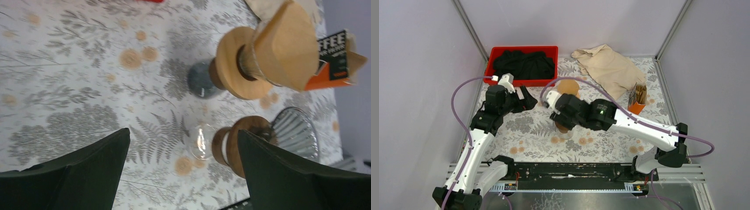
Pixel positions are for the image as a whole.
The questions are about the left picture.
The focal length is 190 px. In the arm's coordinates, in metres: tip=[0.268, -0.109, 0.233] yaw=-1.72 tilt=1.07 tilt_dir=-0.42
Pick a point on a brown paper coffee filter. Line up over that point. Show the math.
Brown paper coffee filter: pixel (288, 44)
Where the gripper would land: (130, 131)
Gap right in the picture ≈ 0.136 m
Gap up in the picture ≈ 0.103 m
Picture right, in the arm's axes = (cos(yaw), sin(yaw)) = (cos(-1.72), sin(-1.72)) = (-0.149, -0.989)
Picture up, in the arm's axes = (-sin(yaw), cos(yaw)) = (0.989, -0.149)
Move = gap right · picture right + gap up · picture up = 0.136 · (-0.149, -0.989) + 0.103 · (0.989, -0.149) = (0.082, -0.150) m
Target = tip + move = (0.268, -0.109) + (0.082, -0.150) = (0.350, -0.259) m
Length of the move = √(0.082² + (-0.150)²) = 0.171 m
Lined up to begin with (within 0.02 m)? 0.171 ≥ 0.02, so no
